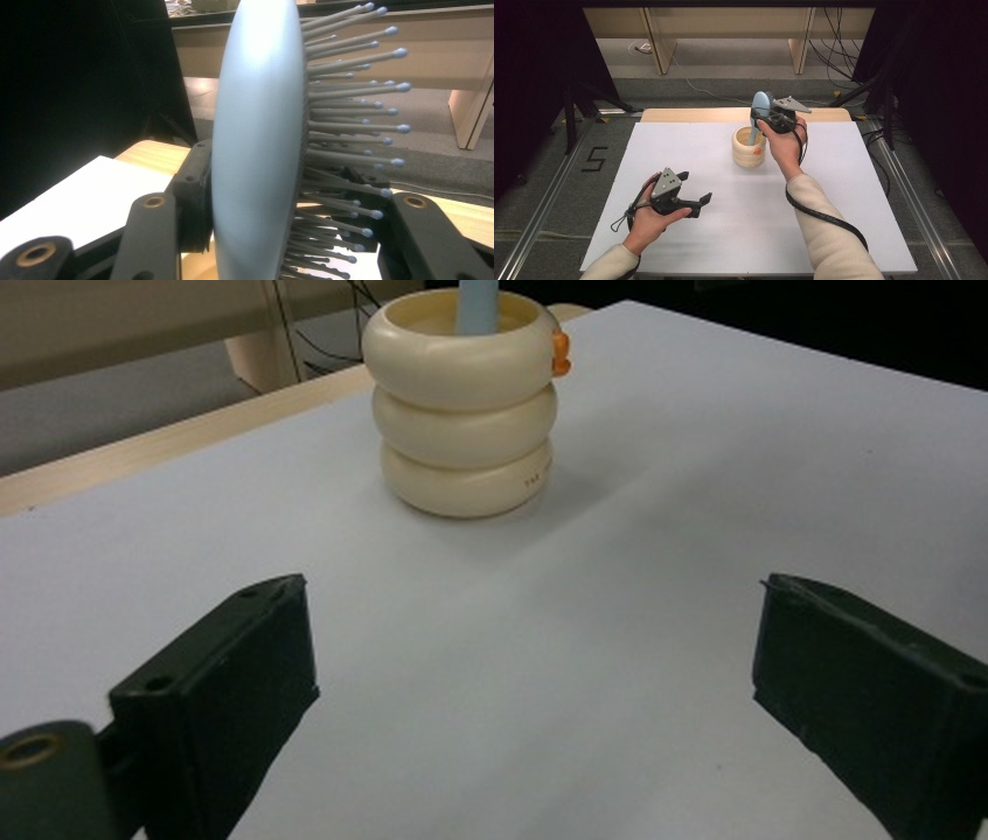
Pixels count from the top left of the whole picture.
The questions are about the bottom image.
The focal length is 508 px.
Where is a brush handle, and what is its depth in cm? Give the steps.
Location: (478, 304)
Opposite edges: (458, 307), (497, 307)
Size in the image = 497 − 458 = 39 px
Physical size ≈ 2.0 cm
Depth = focal length × physical size / size in the image = 508 × 2.0 / 39 = 26.1 cm
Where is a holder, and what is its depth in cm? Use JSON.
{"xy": [464, 409], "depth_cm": 24.3}
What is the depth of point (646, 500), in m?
0.31
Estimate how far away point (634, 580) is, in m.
0.26
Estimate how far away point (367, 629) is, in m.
0.23
